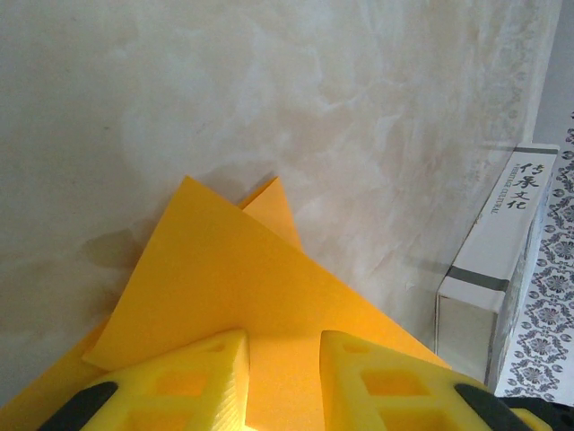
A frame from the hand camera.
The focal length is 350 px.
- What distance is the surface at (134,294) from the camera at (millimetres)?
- Around 70 millimetres.
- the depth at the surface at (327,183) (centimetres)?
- The depth is 11.8 centimetres.
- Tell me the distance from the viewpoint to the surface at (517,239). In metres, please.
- It's about 0.282 metres away.
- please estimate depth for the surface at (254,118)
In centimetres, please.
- Roughly 8.6 centimetres.
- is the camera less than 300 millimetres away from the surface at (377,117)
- Yes.
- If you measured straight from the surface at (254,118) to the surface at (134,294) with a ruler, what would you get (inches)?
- roughly 1.9 inches
